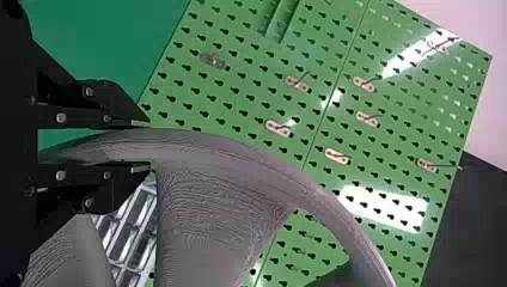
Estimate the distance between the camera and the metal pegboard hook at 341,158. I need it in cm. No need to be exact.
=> 77
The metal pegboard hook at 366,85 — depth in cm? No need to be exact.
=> 81
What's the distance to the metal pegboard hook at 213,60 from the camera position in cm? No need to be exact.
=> 72
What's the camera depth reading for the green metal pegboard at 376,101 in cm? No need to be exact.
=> 81
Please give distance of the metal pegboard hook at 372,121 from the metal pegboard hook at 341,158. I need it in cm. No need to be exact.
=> 16
